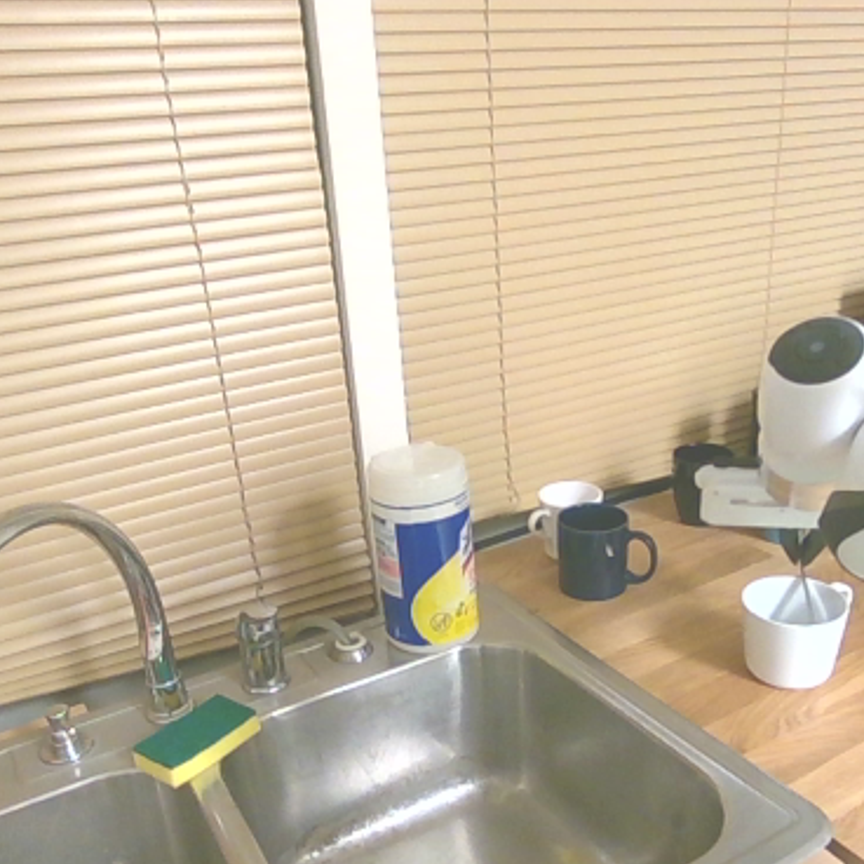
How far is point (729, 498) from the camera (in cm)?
88.5
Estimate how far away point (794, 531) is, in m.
0.93
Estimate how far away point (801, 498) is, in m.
0.81
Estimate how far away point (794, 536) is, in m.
0.93
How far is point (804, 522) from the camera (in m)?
0.89
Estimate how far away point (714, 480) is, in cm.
87.9
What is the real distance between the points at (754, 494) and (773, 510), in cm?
3.4
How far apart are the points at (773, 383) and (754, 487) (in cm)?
16.2
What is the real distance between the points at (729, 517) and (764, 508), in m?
0.04
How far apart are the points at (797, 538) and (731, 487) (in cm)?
11.9
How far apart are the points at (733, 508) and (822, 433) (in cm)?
17.8
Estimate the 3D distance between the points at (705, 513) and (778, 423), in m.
0.18
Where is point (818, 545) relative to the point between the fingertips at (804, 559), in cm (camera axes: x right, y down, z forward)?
-0.6, -1.6, -5.2
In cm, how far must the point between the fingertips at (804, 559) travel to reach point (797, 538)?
6.6
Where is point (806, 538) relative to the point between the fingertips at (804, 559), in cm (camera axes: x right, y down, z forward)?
-2.0, -2.4, -5.9
